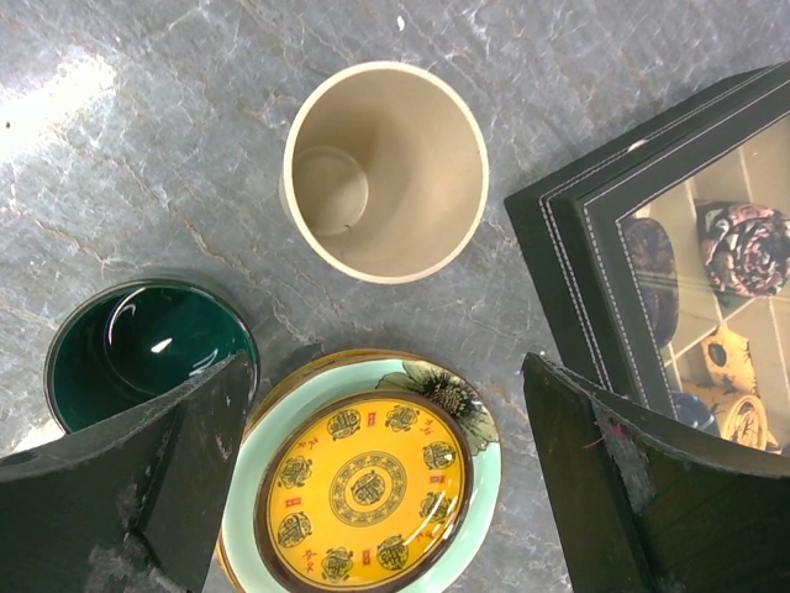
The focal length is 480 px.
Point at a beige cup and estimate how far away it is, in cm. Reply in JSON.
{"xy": [385, 179], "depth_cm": 29.4}
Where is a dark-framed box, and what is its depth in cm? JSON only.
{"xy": [662, 231], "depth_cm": 32.3}
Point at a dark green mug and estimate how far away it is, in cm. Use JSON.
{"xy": [146, 334], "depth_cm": 27.9}
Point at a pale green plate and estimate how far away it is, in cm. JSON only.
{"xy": [341, 376], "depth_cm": 30.0}
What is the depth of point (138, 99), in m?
0.268
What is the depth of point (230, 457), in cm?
12.9
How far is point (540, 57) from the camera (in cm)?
35.1
